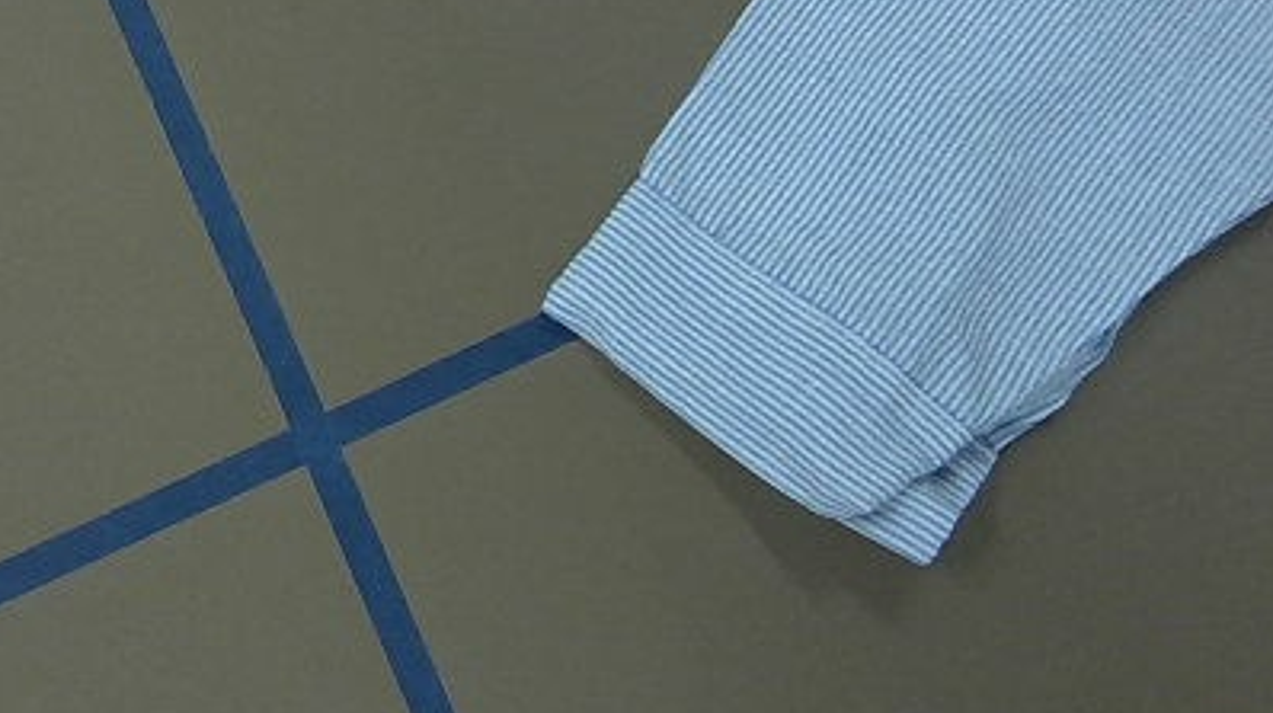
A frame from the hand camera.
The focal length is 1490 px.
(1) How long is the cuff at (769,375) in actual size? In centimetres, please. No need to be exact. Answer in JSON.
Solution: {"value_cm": 11}
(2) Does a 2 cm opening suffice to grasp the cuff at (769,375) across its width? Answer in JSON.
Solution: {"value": false}
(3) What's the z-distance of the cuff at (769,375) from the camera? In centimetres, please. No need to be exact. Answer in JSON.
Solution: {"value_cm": 38}
